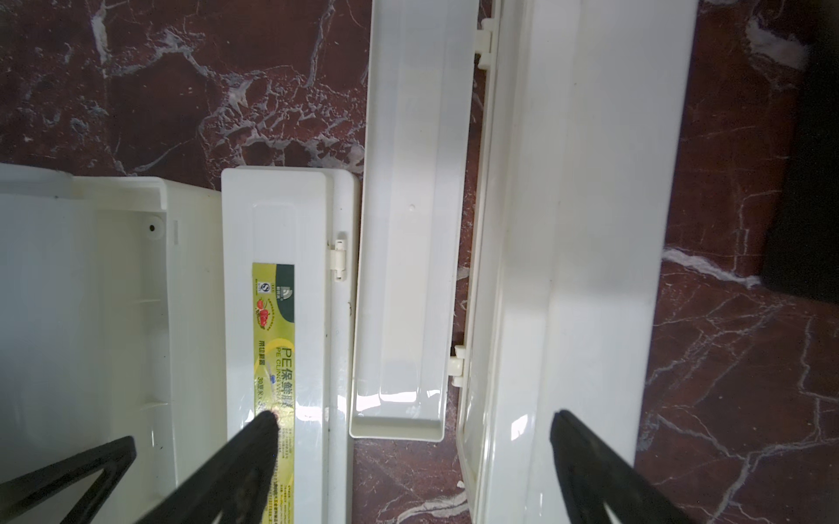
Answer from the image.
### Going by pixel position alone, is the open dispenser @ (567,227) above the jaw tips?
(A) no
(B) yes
B

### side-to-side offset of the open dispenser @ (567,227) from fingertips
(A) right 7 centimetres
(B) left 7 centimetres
A

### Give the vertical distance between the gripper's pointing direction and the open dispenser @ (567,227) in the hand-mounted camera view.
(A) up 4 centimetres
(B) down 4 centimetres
A

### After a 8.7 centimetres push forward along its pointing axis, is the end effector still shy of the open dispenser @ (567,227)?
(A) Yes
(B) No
B

